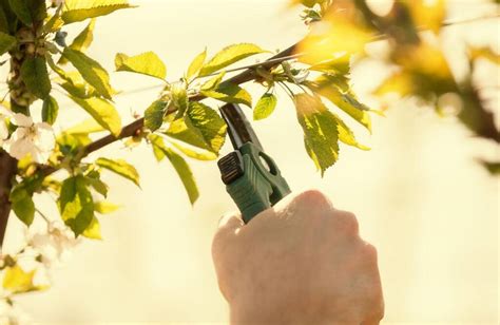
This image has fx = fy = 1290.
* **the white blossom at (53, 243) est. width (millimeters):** 32
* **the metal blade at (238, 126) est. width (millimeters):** 15
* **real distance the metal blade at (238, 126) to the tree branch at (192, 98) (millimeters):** 39
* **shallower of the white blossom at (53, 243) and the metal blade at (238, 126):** metal blade
